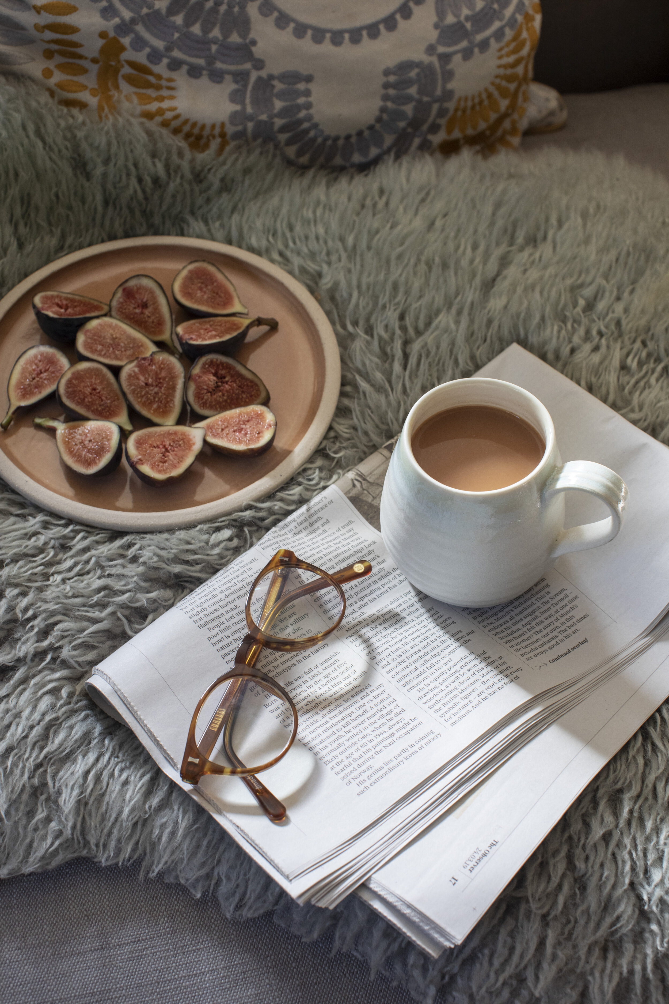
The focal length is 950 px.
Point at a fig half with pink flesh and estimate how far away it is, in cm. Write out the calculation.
Pixel: (217, 334)
Edges: (179, 341), (278, 322)
Apparent size = √((278 − 179)² + (341 − 322)²) = 101 px
True size ≈ 6.1 cm
Distance = focal length × true size ÷ apparent size = 950 × 6.1 ÷ 101 = 57.4 cm
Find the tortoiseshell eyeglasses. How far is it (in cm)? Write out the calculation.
Pixel: (255, 695)
Edges: (223, 773), (311, 564)
Apparent size = √((311 − 223)² + (773 − 564)²) = 227 px
True size ≈ 11.3 cm
Distance = focal length × true size ÷ apparent size = 950 × 11.3 ÷ 227 = 47.3 cm
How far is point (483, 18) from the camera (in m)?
0.65
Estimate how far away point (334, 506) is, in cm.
54.0
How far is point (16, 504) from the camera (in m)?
0.54
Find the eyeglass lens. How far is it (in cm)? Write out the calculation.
Pixel: (294, 604)
Edges: (249, 602), (341, 606)
Apparent size = √((341 − 249)² + (606 − 602)²) = 92 px
True size ≈ 4.9 cm
Distance = focal length × true size ÷ apparent size = 950 × 4.9 ÷ 92 = 50.6 cm
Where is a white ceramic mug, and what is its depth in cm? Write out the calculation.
Pixel: (489, 521)
Edges: (381, 531), (622, 481)
Apparent size = √((622 − 381)² + (531 − 481)²) = 246 px
True size ≈ 11.5 cm
Distance = focal length × true size ÷ apparent size = 950 × 11.5 ÷ 246 = 44.4 cm
